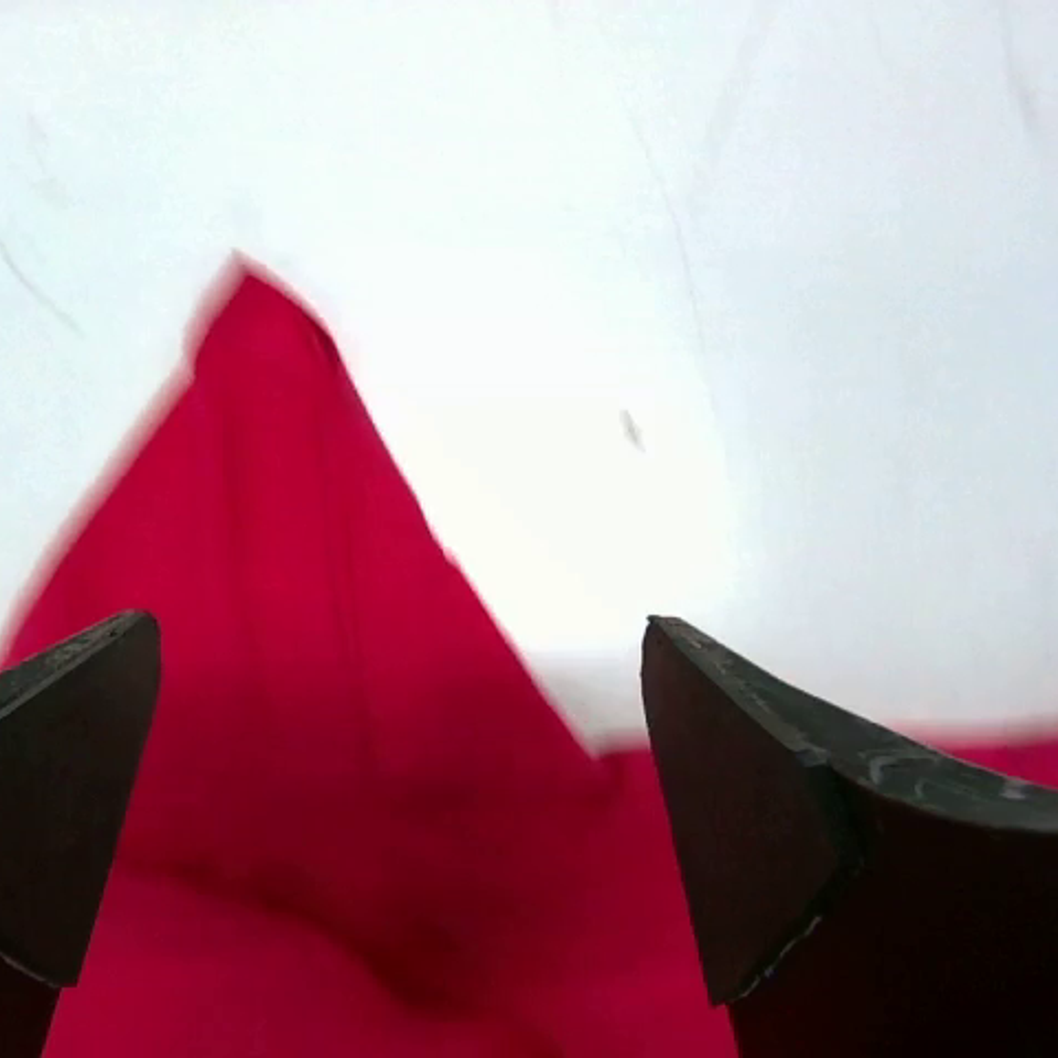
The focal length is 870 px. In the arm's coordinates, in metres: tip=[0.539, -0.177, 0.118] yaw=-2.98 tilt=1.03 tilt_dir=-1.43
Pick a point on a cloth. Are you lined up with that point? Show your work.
Cloth: pixel (382, 860)
Spot straight below the gripper: (395, 645)
Error right in the image ≈ -0.003 m
Error up in the image ≈ -0.061 m
Image right, in the arm's axes = (cos(yaw), sin(yaw)) = (cos(-2.98), sin(-2.98)) = (-0.987, -0.161)
Image up, in the arm's axes = (-sin(yaw), cos(yaw)) = (0.161, -0.987)
Move = error right * image right + error up * image up = -0.003 * (-0.987, -0.161) + (-0.061) * (0.161, -0.987) = (-0.007, 0.061) m
New position = tip + move = (0.539, -0.177) + (-0.007, 0.061) = (0.532, -0.116) m
Length of the move = sqrt((-0.007)^2 + 0.061^2) = 0.061 m
Lined up (within 0.02 m)? 0.061 >= 0.02, so no
